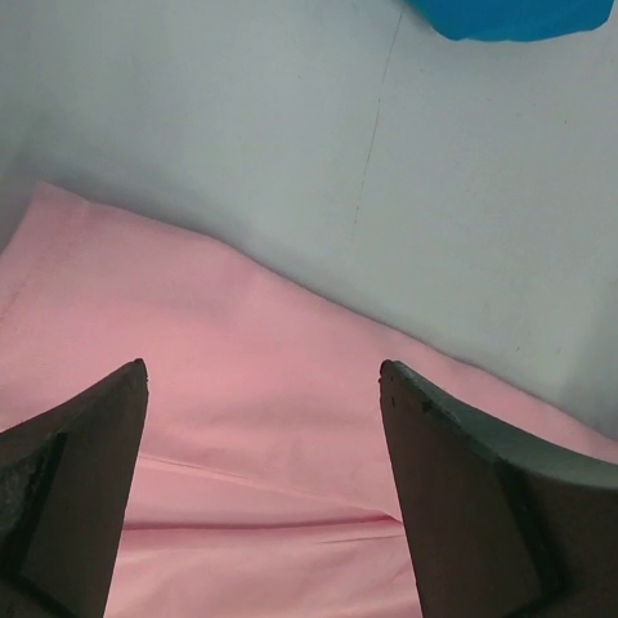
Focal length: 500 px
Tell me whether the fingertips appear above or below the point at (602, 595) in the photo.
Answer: Above.
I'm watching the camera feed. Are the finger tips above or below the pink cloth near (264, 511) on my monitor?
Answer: Above.
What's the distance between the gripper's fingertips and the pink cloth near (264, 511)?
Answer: ~16.8 cm.
